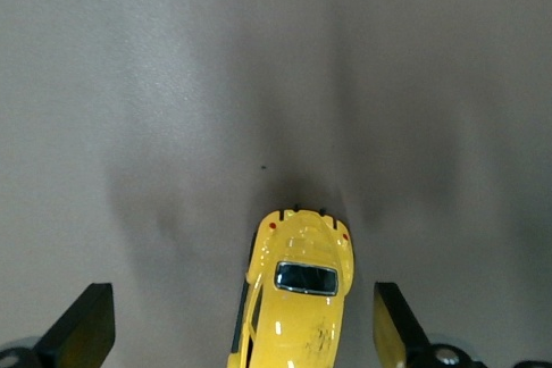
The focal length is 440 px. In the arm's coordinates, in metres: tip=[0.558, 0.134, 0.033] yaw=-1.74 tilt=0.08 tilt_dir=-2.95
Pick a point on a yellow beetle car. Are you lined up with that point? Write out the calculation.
Yellow beetle car: at (298, 283)
Going straight down, the gripper lands at: (246, 266)
Offset right in the image: about 0.020 m
Offset up in the image: about -0.001 m
Image right, in the arm's axes = (cos(yaw), sin(yaw)) = (cos(-1.74), sin(-1.74)) = (-0.168, -0.986)
Image up, in the arm's axes = (-sin(yaw), cos(yaw)) = (0.986, -0.168)
Move = offset right * image right + offset up * image up = 0.020 * (-0.168, -0.986) + (-0.001) * (0.986, -0.168) = (-0.004, -0.020) m
New position = tip + move = (0.558, 0.134) + (-0.004, -0.020) = (0.554, 0.114) m
Distance to move = sqrt((-0.004)^2 + (-0.020)^2) = 0.02040 m
Lined up (within 0.02 m)? 0.02040 >= 0.02, so no
